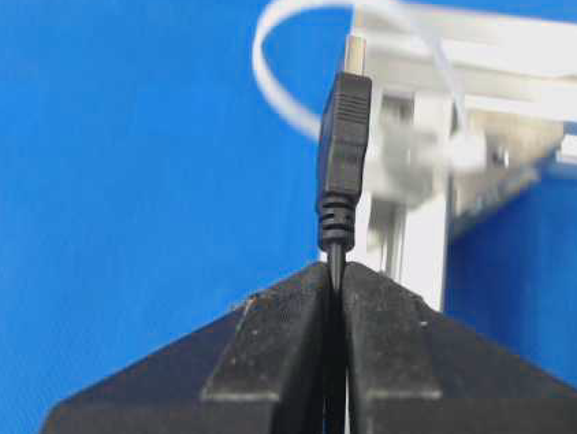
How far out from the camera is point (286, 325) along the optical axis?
113 millimetres

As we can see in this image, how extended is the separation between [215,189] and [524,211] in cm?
8.4

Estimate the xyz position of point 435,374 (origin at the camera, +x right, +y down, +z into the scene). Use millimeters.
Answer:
(15, 16, 92)

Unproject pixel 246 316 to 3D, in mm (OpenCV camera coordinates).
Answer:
(-5, 13, 117)

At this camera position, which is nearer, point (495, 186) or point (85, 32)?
point (495, 186)

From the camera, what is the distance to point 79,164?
0.24 meters

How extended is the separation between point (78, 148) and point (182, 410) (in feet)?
0.59

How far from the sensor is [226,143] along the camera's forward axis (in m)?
0.25

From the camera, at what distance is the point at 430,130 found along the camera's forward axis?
0.706ft

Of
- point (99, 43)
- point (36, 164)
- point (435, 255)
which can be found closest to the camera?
point (435, 255)

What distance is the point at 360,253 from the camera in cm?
20.6

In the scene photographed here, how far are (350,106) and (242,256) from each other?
0.08 metres

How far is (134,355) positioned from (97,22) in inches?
4.14

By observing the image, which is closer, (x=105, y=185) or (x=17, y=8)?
(x=105, y=185)

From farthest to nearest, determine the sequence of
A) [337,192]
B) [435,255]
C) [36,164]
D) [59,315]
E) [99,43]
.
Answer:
[99,43]
[36,164]
[59,315]
[435,255]
[337,192]

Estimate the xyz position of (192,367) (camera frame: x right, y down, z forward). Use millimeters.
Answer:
(-10, 16, 95)

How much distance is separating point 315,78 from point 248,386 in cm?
18.2

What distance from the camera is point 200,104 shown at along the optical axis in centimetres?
25.5

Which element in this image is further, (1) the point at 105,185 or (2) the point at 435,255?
(1) the point at 105,185

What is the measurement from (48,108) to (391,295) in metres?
0.16

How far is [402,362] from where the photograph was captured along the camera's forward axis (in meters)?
0.10

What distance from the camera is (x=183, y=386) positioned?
0.09 metres

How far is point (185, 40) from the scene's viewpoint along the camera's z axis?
26.6 cm
